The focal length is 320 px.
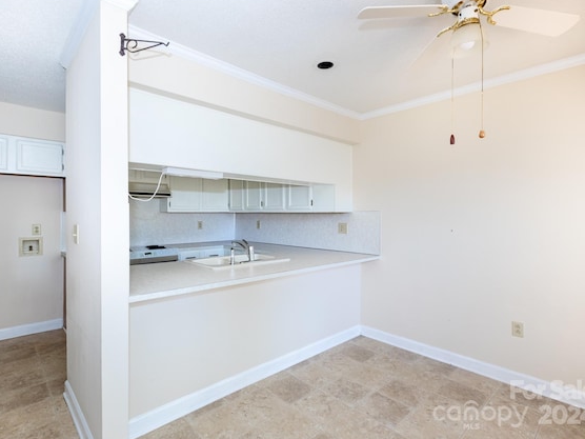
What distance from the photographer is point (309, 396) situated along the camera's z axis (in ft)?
7.52

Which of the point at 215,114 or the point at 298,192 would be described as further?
the point at 298,192

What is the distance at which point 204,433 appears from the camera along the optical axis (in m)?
1.88

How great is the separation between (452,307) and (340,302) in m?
1.00

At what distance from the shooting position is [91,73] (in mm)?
1612

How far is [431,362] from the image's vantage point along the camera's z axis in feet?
9.33

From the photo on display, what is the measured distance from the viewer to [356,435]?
192cm

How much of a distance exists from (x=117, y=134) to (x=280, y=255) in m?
2.08

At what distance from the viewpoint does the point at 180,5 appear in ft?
5.17

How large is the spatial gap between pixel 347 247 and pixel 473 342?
140 cm

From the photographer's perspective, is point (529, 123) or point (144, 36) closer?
point (144, 36)

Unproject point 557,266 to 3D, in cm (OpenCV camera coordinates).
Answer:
(186, 33, 232)

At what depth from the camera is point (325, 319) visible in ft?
10.1

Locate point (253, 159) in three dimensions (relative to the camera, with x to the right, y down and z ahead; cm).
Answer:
(-31, -47, 251)

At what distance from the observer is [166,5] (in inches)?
62.0

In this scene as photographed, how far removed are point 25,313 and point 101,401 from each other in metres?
2.53

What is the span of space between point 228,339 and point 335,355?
113 cm

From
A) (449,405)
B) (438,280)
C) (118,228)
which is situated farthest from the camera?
(438,280)

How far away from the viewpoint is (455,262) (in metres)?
2.79

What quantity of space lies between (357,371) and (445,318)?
0.91 metres

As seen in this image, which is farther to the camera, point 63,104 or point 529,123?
point 63,104

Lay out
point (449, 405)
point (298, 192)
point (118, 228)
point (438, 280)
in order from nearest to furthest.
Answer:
point (118, 228)
point (449, 405)
point (438, 280)
point (298, 192)

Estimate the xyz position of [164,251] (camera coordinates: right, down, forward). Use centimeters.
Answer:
(-148, 36, 365)
